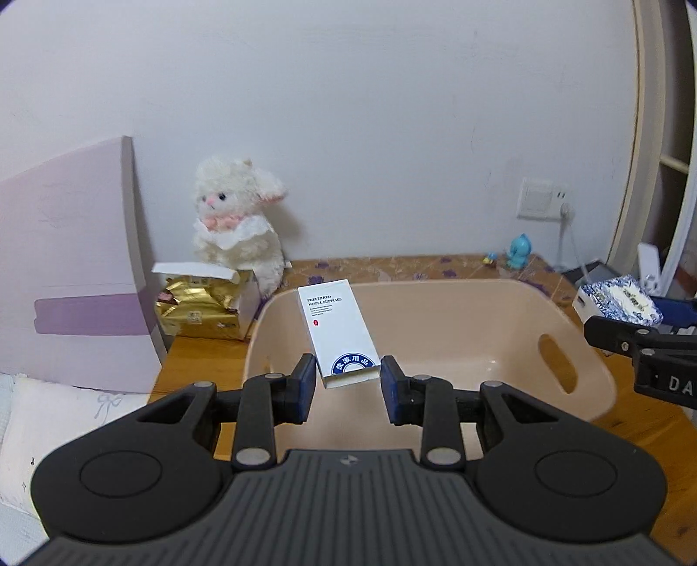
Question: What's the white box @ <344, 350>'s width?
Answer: 1.1 inches

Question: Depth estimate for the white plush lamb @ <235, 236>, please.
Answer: 18.1 inches

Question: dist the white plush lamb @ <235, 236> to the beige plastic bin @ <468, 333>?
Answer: 13.7 inches

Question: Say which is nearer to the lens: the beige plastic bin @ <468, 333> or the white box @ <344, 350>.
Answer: the white box

